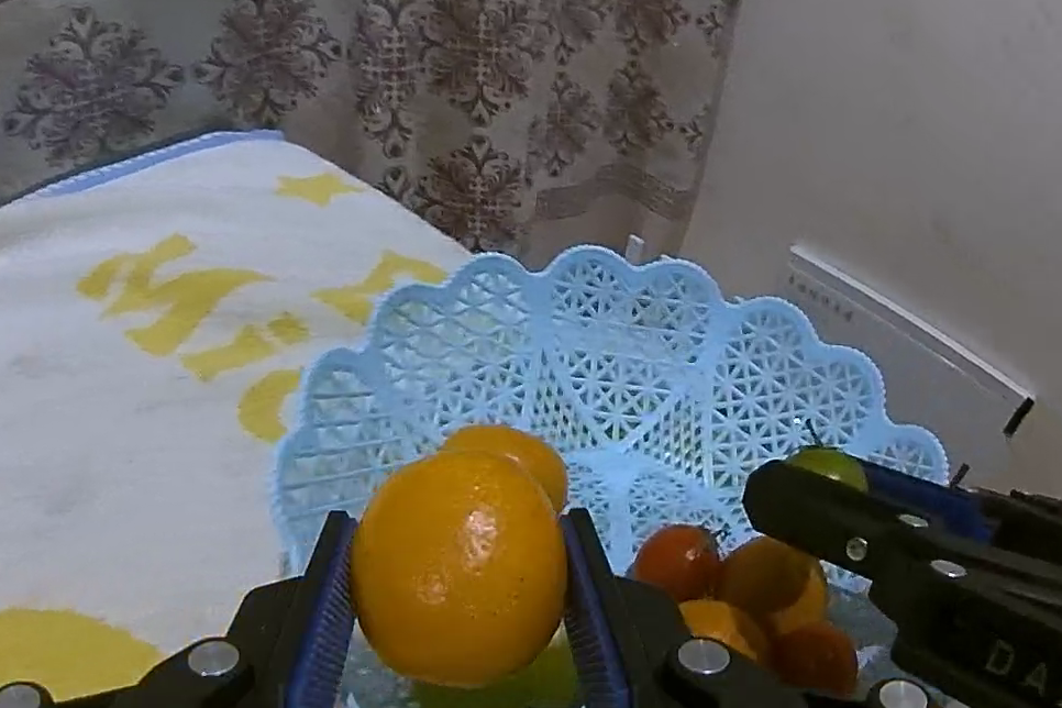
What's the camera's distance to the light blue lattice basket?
about 262 millimeters
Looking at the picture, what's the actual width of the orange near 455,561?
about 35 millimeters
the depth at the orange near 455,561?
about 100 millimeters
